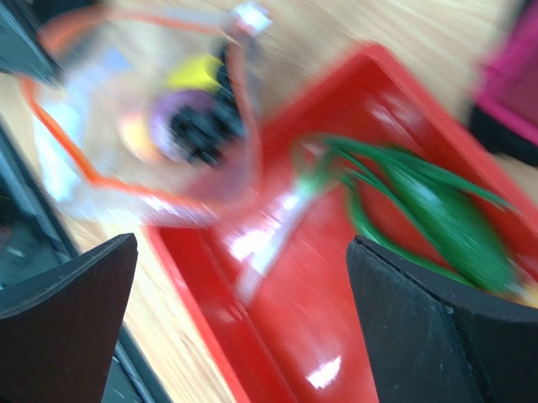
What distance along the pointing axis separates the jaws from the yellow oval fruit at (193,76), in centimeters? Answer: 24.9 cm
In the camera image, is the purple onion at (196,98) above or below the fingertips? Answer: Above
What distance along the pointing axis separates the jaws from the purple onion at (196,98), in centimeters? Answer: 21.6 cm
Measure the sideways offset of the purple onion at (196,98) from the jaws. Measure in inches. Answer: Left by 1.7 in
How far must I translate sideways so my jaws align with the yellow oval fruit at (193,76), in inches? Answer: Left by 1.9 in
